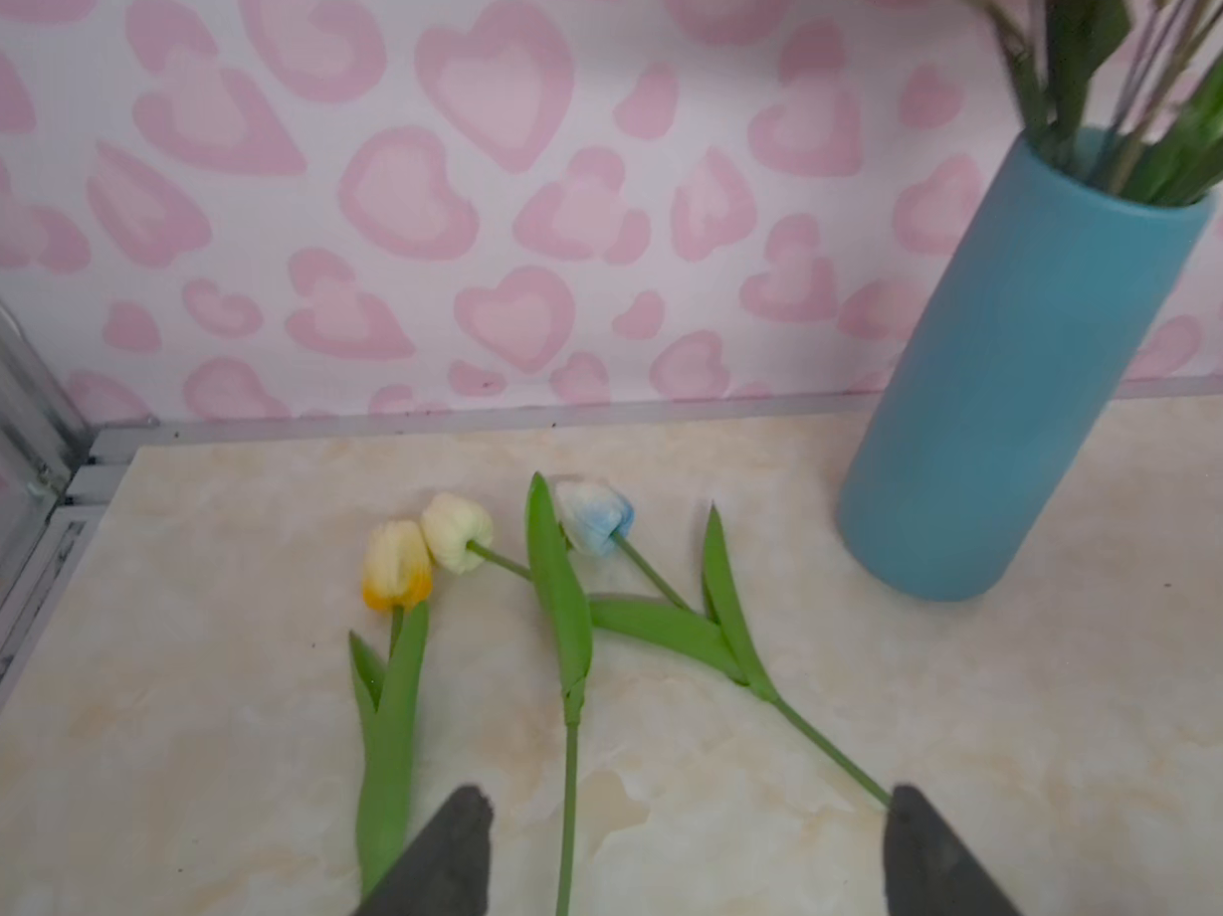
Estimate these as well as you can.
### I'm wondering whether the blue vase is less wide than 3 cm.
No

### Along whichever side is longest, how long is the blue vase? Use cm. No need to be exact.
Approximately 21 cm

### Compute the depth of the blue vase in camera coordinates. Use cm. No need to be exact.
Approximately 27 cm

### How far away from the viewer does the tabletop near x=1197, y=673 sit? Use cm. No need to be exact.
Approximately 36 cm

